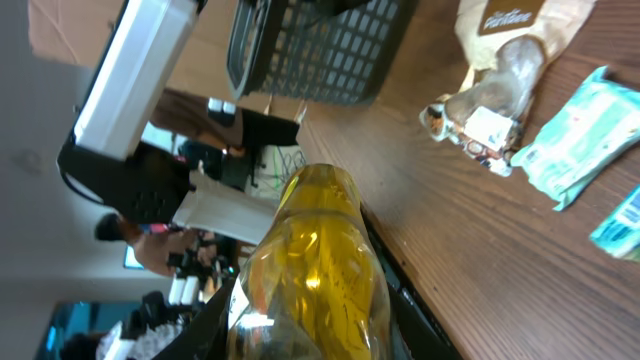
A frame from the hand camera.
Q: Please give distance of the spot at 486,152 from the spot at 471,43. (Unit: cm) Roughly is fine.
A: 15 centimeters
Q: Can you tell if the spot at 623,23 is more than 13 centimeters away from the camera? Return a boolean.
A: True
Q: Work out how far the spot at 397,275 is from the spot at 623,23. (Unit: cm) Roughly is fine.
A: 42 centimeters
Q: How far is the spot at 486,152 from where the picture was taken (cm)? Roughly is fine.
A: 40 centimeters
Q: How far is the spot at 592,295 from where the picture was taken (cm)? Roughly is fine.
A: 30 centimeters
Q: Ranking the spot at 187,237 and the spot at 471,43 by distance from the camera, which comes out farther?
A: The spot at 187,237
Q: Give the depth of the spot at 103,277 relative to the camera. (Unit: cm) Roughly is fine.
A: 418 centimeters
